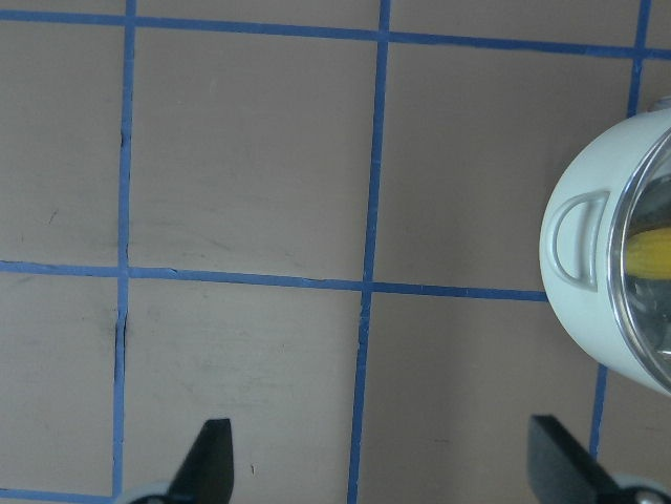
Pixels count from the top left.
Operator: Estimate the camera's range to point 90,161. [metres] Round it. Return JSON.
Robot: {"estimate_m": 0.47}
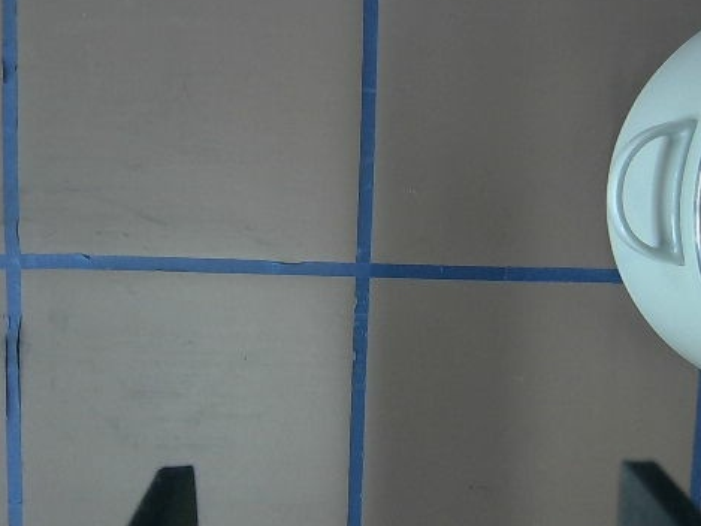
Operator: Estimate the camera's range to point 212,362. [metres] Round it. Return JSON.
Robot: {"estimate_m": 0.48}
